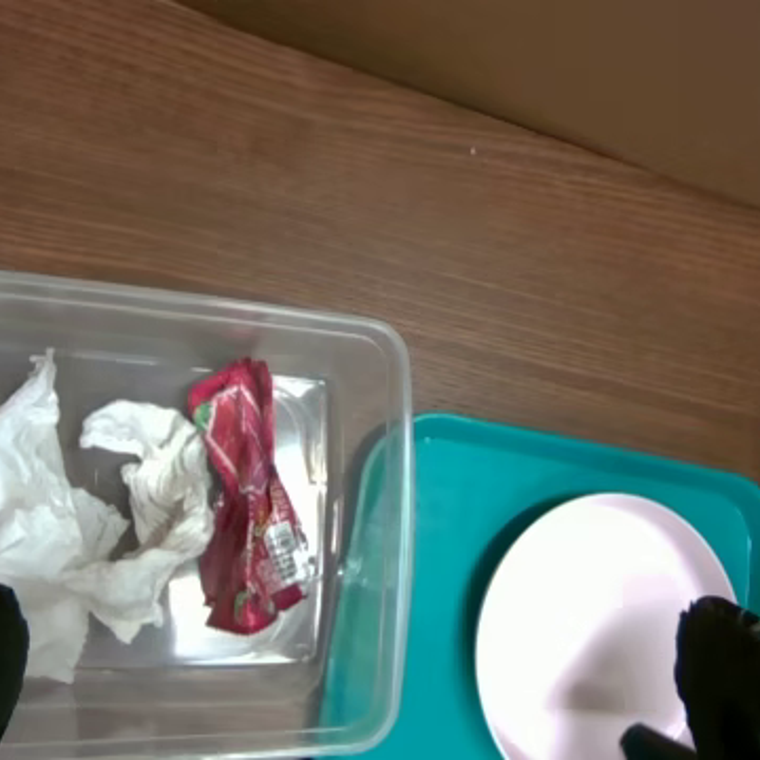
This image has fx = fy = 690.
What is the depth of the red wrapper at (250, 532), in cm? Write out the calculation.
Physical span ≈ 13.2 cm
Edges: (234, 365), (260, 627)
Span in pixels = √((260 − 234)² + (627 − 365)²) = 263 px
Depth = focal length × physical span ÷ span in pixels = 690 × 13.2 ÷ 263 = 34.6 cm
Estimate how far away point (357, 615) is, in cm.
37.6
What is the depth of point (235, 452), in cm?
35.6
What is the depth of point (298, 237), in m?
0.422
